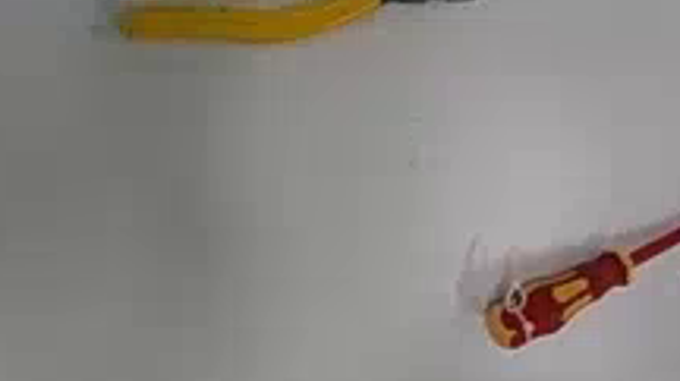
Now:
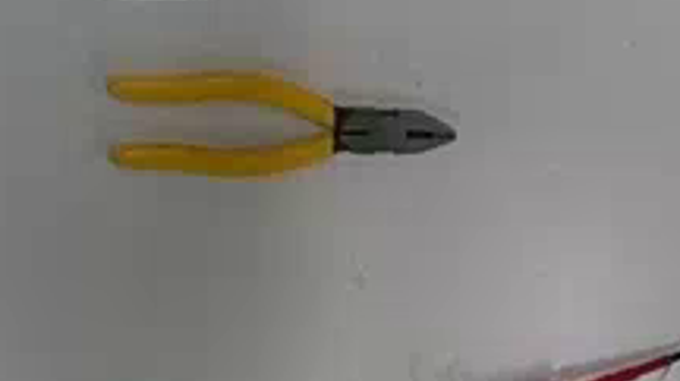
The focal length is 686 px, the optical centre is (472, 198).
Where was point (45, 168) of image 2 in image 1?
[37, 50]
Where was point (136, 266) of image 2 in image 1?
[162, 163]
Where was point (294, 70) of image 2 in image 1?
out of view
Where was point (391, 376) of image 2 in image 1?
[448, 261]
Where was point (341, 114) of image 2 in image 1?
out of view
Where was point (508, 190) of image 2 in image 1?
[566, 40]
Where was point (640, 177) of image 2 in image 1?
out of view
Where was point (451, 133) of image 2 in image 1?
out of view
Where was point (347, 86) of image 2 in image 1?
out of view
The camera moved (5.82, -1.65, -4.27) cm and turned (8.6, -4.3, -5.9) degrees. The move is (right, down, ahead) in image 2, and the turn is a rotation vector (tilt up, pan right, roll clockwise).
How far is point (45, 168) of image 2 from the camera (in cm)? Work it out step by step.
Same point in image 1: (37, 50)
Lens distortion: small
With the camera's turn undone = (37, 50) rotated by (-8.6, 4.3, 5.9) degrees = (126, 121)
Parallax in x = 126 - 45 = 81 px
Pixels from centre = 126 - 472 = -346 px
Depth = (focal length × move right - pixels from centre × move ahead) / parallax = (686 × 5.82 - (-346) × (-4.27)) / 81 = (3992.52 - 1477.42) / 81 = 2515.1 / 81 = 31.1 cm
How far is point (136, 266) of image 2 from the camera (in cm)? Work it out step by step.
Same point in image 1: (162, 163)
Lens distortion: small
With the camera's turn undone = (162, 163) rotated by (-8.6, 4.3, 5.9) degrees = (222, 237)
Parallax in x = 222 - 136 = 86 px
Pixels from centre = 222 - 472 = -250 px
Depth = (focal length × move right - pixels from centre × move ahead) / parallax = (686 × 5.82 - (-250) × (-4.27)) / 86 = (3992.52 - 1067.5) / 86 = 2925.02 / 86 = 34.0 cm
